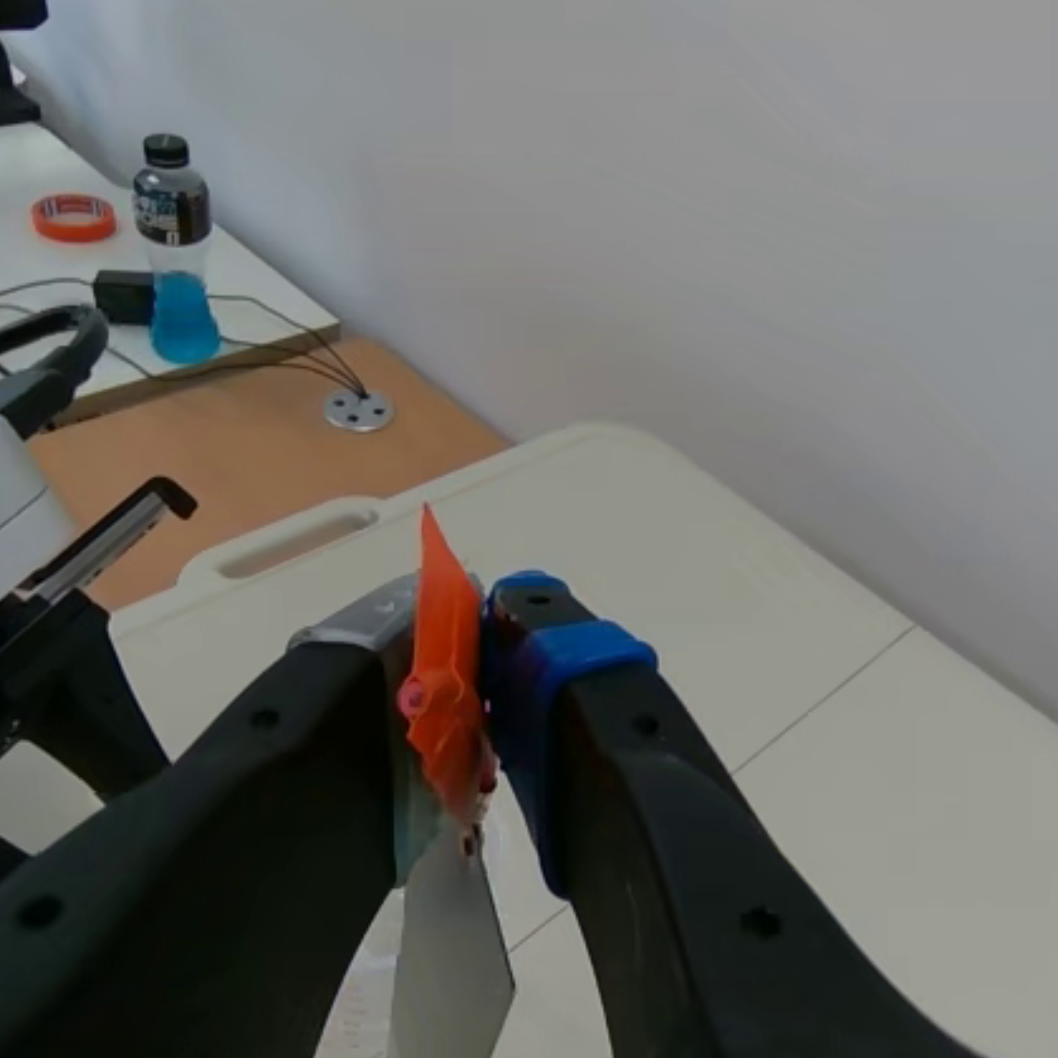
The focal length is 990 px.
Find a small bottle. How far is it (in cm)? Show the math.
Position in the image: (170, 193)
Endpoints: (167, 134), (182, 363)
Apparent size = √((182 - 167)² + (363 - 134)²) = 229 px
Physical size ≈ 22.6 cm
Depth = focal length · physical size / apparent size = 990 · 22.6 / 229 = 97.7 cm
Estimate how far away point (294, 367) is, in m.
1.077
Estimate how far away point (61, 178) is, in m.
1.267
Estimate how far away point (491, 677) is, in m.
0.119
